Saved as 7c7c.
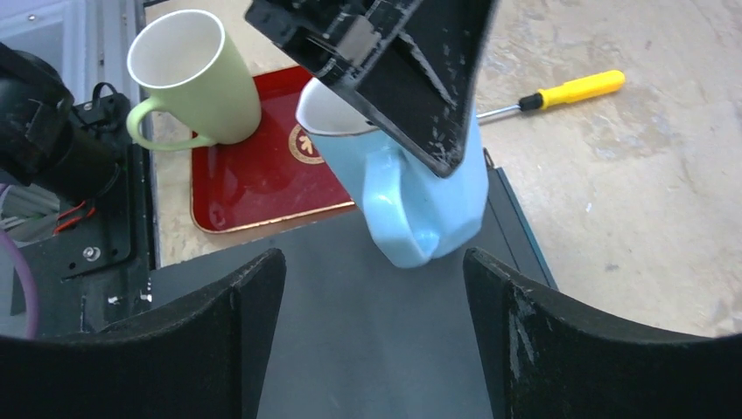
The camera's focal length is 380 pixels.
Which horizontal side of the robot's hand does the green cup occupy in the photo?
left
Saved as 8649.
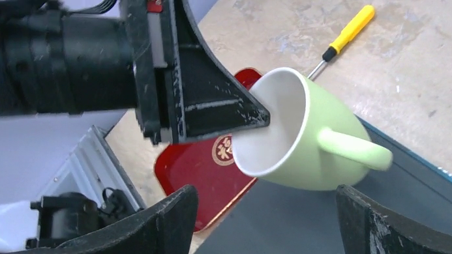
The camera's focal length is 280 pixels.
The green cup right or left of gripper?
right
